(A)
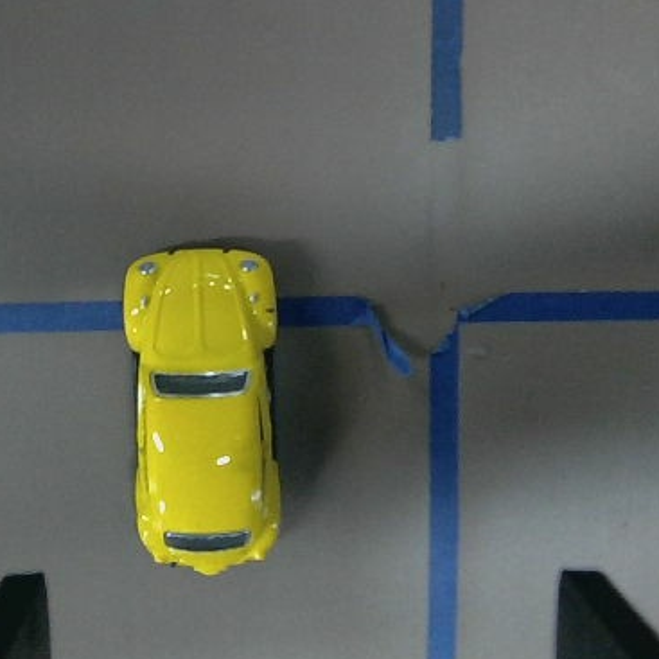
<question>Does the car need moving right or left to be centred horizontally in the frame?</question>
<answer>Right.</answer>
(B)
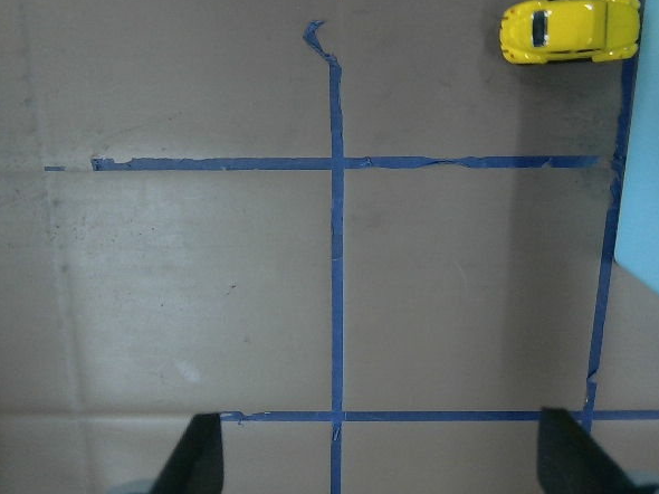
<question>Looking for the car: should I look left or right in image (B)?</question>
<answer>Right.</answer>
